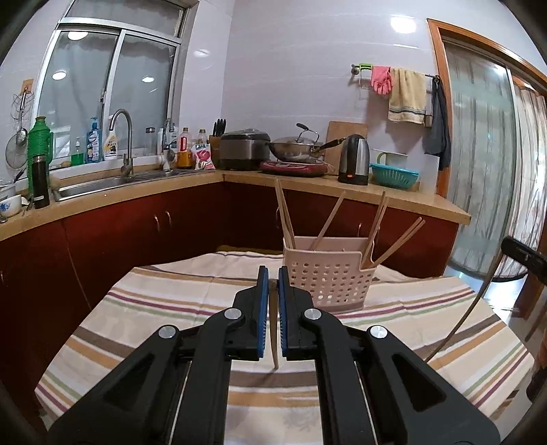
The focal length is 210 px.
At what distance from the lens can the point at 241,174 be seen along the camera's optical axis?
39.83 inches

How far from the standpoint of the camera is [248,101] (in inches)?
58.31

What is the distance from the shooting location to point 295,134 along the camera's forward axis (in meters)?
1.373

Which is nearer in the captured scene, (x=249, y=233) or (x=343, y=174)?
(x=343, y=174)

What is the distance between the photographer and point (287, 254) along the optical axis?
0.349 m

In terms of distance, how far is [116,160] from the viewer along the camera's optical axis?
95.4 centimetres

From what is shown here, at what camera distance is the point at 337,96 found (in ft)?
3.813

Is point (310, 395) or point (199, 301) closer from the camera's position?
point (310, 395)

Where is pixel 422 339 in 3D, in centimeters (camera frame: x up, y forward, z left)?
(-23.2, 28.7, -29.1)

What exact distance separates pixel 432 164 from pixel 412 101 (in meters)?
0.394

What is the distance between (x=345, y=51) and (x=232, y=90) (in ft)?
3.167

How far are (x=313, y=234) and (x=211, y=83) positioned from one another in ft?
4.906

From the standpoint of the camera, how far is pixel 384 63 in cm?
93.3

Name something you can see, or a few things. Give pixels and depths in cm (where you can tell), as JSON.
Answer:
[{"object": "striped cloth", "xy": [134, 320], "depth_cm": 30.9}, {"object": "pale perforated basket", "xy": [328, 277], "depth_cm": 35.9}, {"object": "single chopstick", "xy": [275, 337]}]

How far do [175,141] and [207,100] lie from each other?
0.553 metres

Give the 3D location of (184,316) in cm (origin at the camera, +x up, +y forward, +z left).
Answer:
(-18.5, 35.2, 17.3)

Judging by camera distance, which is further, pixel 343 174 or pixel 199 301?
pixel 343 174

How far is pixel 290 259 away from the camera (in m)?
0.350
